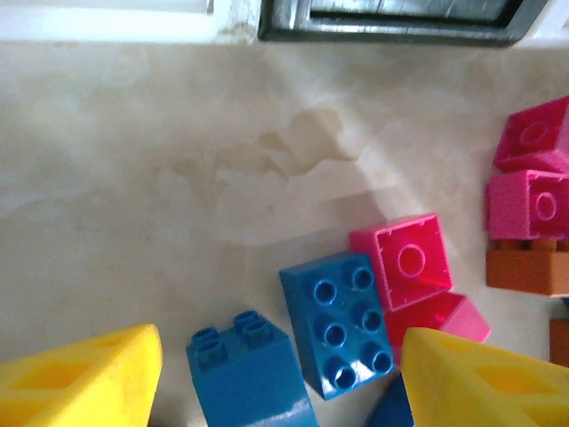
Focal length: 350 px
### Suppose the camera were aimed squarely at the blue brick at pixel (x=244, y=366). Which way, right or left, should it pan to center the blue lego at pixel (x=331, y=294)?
Right

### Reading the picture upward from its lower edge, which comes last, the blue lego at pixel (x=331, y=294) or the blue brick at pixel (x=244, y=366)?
The blue lego

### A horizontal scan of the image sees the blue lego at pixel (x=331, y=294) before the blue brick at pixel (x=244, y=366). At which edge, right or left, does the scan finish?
Left

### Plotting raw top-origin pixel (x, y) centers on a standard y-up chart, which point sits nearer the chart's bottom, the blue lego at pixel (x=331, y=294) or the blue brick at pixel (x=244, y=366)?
The blue lego

